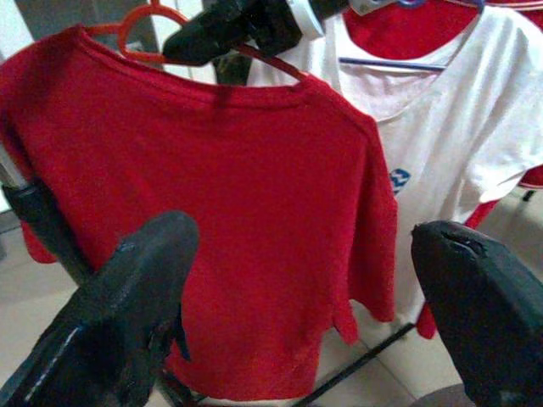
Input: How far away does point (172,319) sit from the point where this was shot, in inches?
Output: 3.3
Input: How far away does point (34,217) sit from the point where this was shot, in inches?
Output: 11.5
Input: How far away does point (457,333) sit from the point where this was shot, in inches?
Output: 3.1
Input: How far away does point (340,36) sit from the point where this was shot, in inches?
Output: 17.3
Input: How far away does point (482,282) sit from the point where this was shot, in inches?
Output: 2.8
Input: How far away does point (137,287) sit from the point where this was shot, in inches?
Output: 2.6
